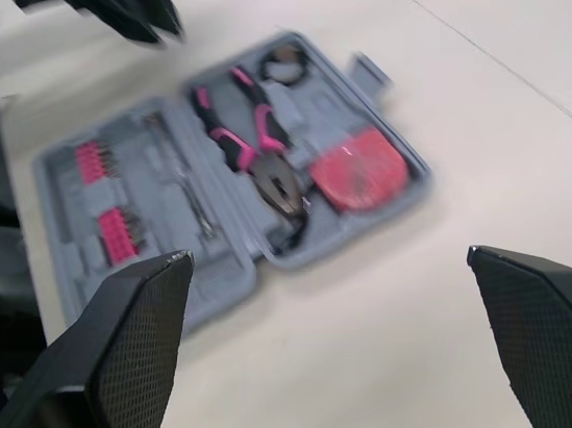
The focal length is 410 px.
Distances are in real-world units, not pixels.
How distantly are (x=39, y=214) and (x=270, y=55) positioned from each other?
22.8 centimetres

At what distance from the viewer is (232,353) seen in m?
0.239

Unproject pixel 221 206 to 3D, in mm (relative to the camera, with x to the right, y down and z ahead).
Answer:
(-43, -5, 274)

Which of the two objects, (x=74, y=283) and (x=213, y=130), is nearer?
(x=74, y=283)

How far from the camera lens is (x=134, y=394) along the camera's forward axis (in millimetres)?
66

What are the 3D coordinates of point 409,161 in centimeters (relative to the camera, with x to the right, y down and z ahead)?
(8.0, -3.4, 26.5)

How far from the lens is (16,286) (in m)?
0.396

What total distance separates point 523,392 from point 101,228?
271 millimetres

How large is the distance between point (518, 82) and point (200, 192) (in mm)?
254

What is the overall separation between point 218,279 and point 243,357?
0.051 meters

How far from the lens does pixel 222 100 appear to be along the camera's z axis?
1.123 feet

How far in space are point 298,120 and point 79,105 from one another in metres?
0.217

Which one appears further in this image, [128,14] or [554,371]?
[128,14]

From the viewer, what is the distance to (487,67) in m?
0.323

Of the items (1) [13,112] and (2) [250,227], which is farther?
(1) [13,112]

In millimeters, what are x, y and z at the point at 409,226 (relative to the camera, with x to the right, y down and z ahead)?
(79, 8, 260)

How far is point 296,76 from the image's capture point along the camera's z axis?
1.099 feet

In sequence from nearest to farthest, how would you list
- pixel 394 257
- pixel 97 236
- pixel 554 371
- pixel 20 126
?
pixel 554 371 → pixel 394 257 → pixel 97 236 → pixel 20 126

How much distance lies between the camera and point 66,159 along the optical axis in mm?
335

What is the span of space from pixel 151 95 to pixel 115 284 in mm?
334

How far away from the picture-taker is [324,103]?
0.316 meters

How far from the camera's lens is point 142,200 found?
0.299 m

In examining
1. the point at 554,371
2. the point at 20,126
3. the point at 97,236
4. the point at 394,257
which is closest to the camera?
the point at 554,371
